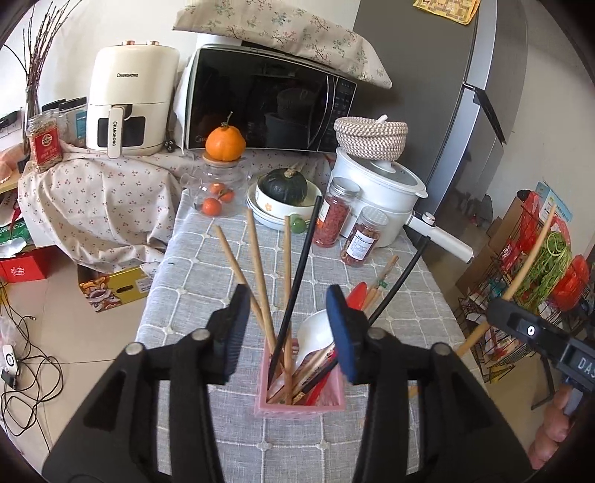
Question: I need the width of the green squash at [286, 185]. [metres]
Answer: 0.102 meters

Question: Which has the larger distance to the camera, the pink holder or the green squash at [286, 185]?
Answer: the green squash

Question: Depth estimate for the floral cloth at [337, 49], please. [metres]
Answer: 0.429 meters

